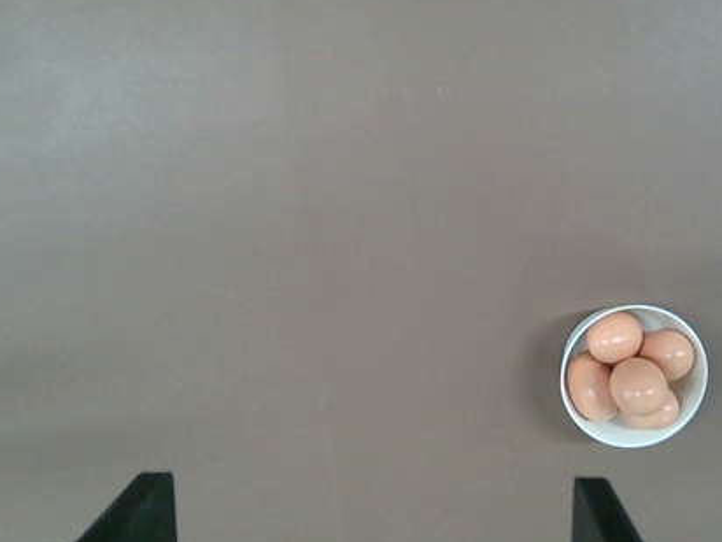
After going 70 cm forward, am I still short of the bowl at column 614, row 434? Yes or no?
no
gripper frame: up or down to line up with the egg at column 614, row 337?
Move down.
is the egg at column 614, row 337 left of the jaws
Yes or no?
no
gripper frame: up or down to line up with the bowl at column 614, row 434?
Shift down.
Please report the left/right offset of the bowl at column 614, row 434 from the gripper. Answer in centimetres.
Something like 16.7 cm right.
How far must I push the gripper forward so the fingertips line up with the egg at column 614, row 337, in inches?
Estimated 14.3 in.
